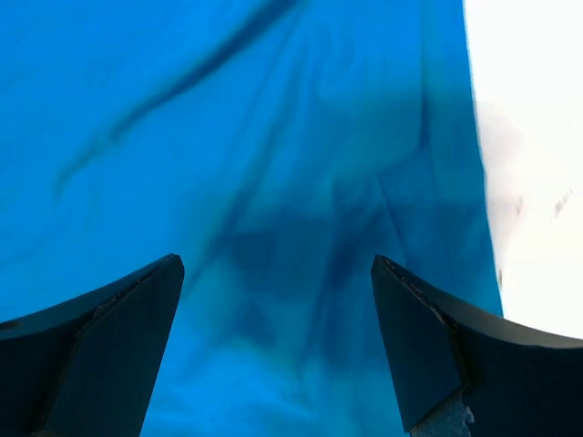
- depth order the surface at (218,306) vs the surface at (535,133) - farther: The surface at (218,306)
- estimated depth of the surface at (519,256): 6.2 in
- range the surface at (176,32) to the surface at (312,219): 4.0 in
